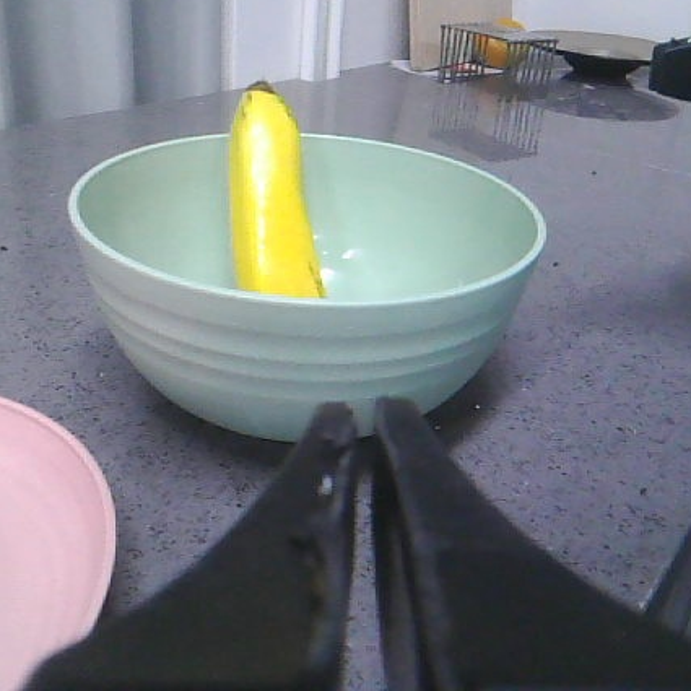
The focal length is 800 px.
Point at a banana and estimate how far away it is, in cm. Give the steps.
Pixel: (273, 247)
Endpoints: (230, 199), (302, 187)
Apparent size = sqrt((302 - 230)^2 + (199 - 187)^2) = 73 px
Physical size: about 3.6 cm
Depth = focal length * physical size / apparent size = 800 * 3.6 / 73 = 39.5 cm
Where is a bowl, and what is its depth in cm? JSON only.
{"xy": [430, 244], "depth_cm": 41.8}
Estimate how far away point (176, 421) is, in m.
0.341
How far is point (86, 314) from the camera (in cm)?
41.5
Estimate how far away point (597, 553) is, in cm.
30.3
